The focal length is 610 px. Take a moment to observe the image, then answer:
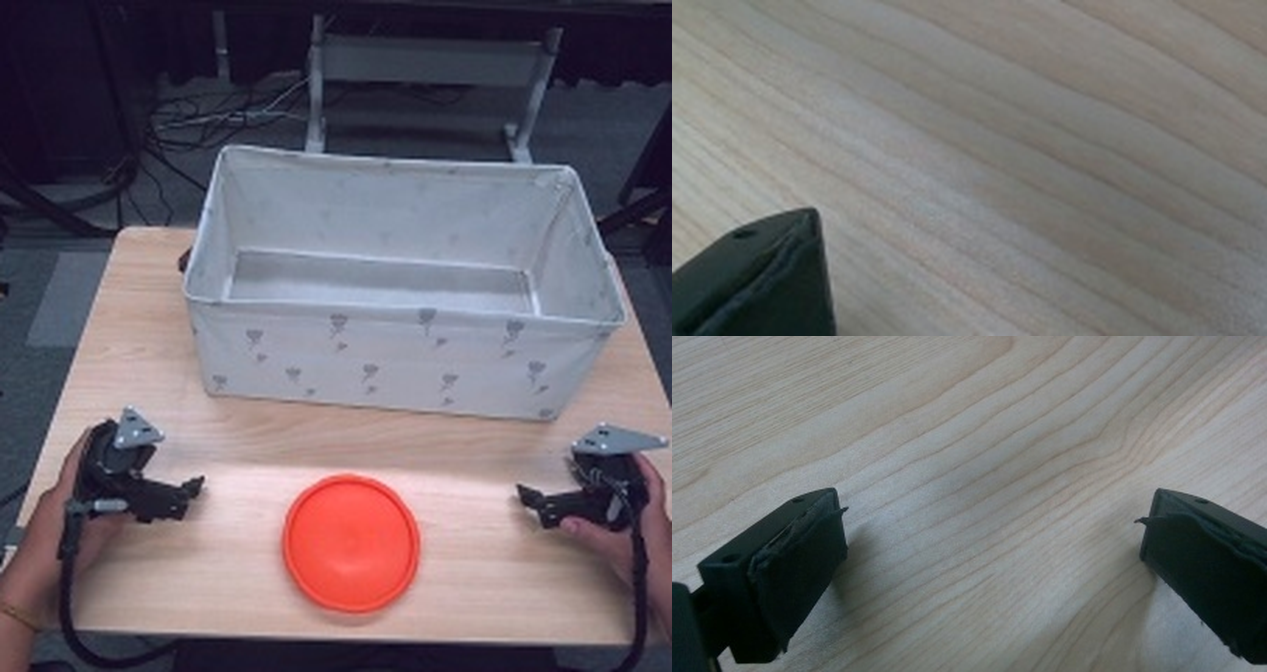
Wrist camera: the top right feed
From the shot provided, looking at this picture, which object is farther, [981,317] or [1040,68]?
[1040,68]

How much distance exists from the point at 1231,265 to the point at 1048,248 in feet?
0.10

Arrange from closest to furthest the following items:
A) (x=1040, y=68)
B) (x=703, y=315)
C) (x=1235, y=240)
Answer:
(x=703, y=315)
(x=1235, y=240)
(x=1040, y=68)

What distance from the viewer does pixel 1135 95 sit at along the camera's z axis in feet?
0.37

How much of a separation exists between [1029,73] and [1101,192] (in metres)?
0.03

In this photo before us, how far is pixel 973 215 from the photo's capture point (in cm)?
10.6

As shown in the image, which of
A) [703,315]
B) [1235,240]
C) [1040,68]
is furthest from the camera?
[1040,68]

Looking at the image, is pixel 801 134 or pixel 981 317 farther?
pixel 801 134

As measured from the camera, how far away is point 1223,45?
0.12 metres

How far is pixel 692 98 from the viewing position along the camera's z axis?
126 millimetres

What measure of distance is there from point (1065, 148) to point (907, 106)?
31mm

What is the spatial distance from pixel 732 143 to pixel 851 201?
27mm

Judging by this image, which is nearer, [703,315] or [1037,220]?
[703,315]

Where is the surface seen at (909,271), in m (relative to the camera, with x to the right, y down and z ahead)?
(-0.009, 0.017, 0.103)

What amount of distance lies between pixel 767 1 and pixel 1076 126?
7.2 cm

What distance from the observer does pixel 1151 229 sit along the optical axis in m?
0.10

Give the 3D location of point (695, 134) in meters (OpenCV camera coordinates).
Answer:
(-0.050, -0.006, 0.122)

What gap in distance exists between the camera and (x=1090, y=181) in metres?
0.10

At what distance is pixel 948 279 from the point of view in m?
0.10

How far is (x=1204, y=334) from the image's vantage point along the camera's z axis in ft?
0.29

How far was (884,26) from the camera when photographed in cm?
12.9

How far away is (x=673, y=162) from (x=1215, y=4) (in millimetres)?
109

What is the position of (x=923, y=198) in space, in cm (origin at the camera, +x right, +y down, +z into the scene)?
(-0.8, 0.5, 10.9)
